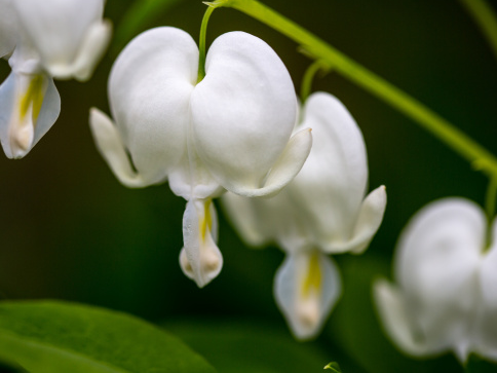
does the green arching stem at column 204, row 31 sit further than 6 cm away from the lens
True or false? True
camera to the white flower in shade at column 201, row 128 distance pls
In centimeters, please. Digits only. 11.6
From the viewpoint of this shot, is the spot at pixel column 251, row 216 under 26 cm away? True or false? True
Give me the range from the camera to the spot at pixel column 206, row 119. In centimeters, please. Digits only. 11.6
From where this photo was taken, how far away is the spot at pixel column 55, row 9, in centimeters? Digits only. 10.8
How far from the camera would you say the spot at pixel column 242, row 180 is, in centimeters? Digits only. 11.7
